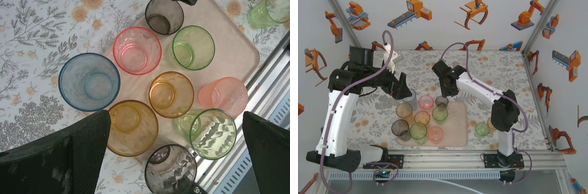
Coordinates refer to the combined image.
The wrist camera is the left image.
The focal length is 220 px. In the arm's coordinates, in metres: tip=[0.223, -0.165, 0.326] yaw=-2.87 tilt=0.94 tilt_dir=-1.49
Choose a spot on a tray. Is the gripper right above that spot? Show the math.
Tray: at (231, 49)
Where the gripper would land: (147, 106)
Error right in the picture ≈ 0.215 m
Error up in the picture ≈ 0.128 m
Picture right, in the arm's axes = (cos(yaw), sin(yaw)) = (cos(-2.87), sin(-2.87)) = (-0.963, -0.268)
Picture up, in the arm's axes = (-sin(yaw), cos(yaw)) = (0.268, -0.963)
Move = error right × picture right + error up × picture up = 0.215 × (-0.963, -0.268) + 0.128 × (0.268, -0.963) = (-0.173, -0.181) m
New position = tip + move = (0.223, -0.165) + (-0.173, -0.181) = (0.050, -0.346) m
Distance to move = √((-0.173)² + (-0.181)²) = 0.250 m
Lined up (within 0.02 m)? 0.250 ≥ 0.02, so no
